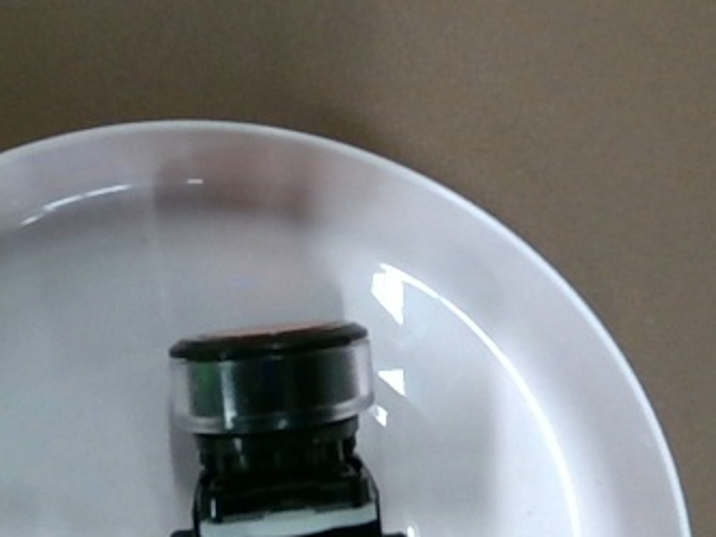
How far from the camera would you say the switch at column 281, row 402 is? It's about 12.6 cm away.
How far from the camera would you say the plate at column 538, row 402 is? It's about 16.2 cm away.
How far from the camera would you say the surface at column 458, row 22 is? It's about 16.4 cm away.
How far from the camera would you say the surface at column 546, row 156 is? It's about 16.8 cm away.
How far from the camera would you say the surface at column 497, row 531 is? It's about 16.4 cm away.
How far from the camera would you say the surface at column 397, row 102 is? It's about 16.4 cm away.
